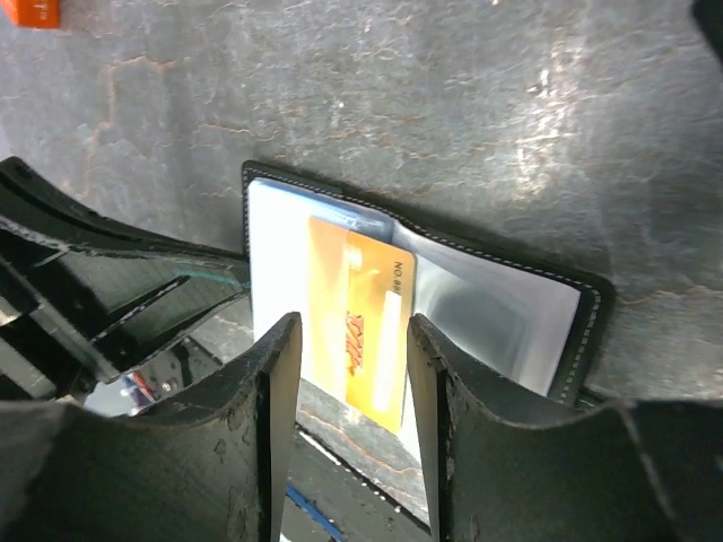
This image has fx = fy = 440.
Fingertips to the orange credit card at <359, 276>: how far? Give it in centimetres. Around 2.6 cm, I'd say.
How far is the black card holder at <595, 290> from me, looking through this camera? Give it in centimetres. Roughly 12.3 cm from the viewpoint.
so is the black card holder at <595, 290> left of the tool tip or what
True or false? False.
